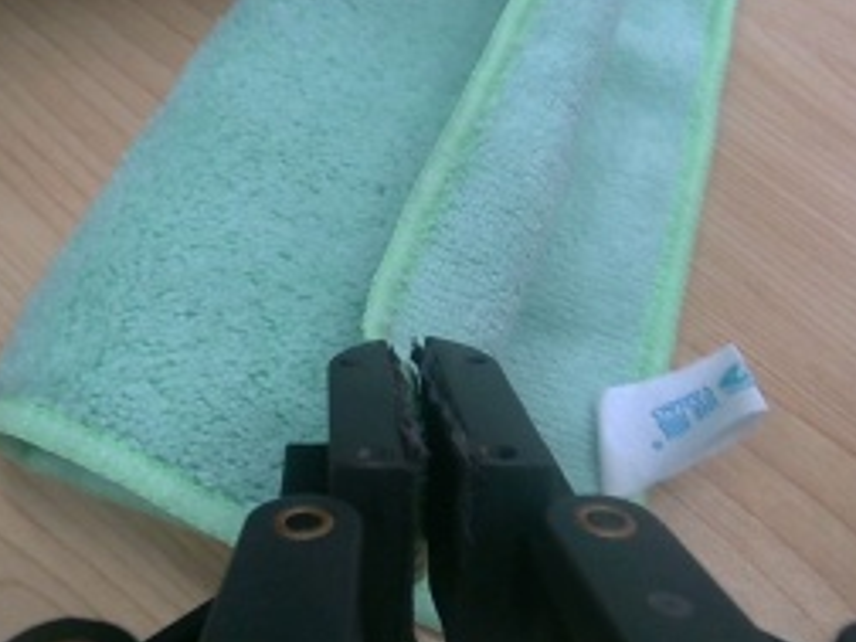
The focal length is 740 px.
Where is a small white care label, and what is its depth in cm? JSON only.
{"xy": [677, 412], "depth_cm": 13.6}
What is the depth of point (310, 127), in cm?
17.4
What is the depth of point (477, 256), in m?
0.142
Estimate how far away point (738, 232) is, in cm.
17.0
